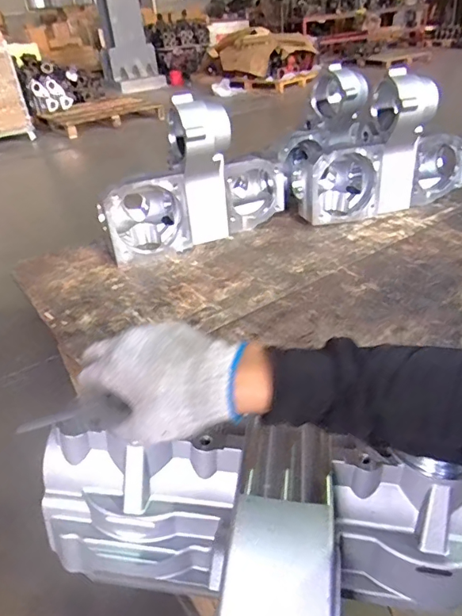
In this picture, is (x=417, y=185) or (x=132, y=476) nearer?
(x=132, y=476)

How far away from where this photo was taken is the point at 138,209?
1.241 metres

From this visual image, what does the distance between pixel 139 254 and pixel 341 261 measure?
0.489 m

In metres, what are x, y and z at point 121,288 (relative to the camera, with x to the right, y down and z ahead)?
(-0.245, -0.043, 1.053)

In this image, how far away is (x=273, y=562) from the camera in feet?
1.153

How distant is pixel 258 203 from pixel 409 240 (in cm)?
42.3

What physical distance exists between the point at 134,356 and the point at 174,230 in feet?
2.957

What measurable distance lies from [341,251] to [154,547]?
836mm

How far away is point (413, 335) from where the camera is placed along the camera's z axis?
2.621ft

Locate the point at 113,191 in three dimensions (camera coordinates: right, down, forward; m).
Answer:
(-0.265, -0.264, 1.069)

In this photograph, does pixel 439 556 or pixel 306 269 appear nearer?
pixel 439 556

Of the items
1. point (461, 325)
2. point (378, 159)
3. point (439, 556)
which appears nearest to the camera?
point (439, 556)

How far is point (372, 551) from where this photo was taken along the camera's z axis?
0.431 m

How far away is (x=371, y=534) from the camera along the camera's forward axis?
42.2 cm

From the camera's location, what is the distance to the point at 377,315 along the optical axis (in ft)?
2.815

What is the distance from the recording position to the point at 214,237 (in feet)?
4.045

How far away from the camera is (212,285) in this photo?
1.028 metres

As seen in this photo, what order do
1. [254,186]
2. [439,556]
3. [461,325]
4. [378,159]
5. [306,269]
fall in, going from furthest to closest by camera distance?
[254,186] → [378,159] → [306,269] → [461,325] → [439,556]

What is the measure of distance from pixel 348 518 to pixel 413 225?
3.177 feet

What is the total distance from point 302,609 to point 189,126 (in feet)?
3.082

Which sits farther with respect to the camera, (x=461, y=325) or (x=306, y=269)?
(x=306, y=269)

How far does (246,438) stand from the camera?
0.430 meters

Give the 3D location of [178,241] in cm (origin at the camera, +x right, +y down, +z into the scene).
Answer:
(-13.1, -16.7, 117.8)
